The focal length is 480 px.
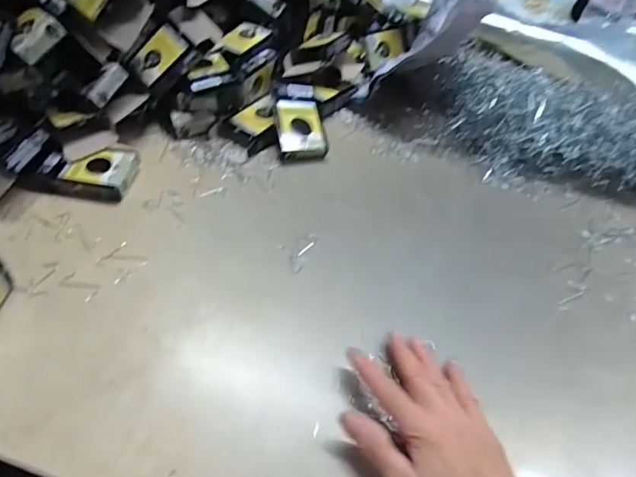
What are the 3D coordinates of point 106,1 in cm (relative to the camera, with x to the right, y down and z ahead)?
(-21.9, -24.5, 49.7)

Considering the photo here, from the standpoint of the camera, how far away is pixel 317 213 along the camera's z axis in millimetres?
491

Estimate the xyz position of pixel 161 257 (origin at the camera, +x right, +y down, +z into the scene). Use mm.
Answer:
(-144, 18, 442)

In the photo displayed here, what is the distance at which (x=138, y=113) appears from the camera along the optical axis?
1.746 ft

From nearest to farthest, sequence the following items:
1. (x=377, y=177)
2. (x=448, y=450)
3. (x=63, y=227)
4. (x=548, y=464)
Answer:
1. (x=448, y=450)
2. (x=548, y=464)
3. (x=63, y=227)
4. (x=377, y=177)

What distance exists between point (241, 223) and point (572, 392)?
12.82 inches

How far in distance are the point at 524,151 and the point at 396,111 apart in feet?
0.551

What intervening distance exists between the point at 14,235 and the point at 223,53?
311 millimetres

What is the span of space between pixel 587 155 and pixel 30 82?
60.0 cm

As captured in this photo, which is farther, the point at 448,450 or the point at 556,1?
the point at 556,1

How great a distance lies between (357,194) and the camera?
1.692ft

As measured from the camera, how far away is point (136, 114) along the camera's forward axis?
0.533m

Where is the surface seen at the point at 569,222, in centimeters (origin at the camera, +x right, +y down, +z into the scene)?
(27.6, -1.8, 52.8)

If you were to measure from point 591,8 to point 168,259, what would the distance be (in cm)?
79.0

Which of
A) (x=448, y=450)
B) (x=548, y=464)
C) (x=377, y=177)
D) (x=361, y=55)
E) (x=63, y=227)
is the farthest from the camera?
(x=361, y=55)

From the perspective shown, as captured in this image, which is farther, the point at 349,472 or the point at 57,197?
the point at 57,197

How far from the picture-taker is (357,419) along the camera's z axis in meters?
0.330

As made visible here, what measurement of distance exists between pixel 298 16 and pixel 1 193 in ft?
1.337

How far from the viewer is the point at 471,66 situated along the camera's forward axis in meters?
0.625

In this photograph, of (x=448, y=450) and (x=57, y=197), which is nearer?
(x=448, y=450)

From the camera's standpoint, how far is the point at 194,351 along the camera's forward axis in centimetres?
38.9

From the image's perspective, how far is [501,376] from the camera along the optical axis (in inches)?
15.79

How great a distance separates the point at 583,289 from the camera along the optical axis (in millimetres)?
461
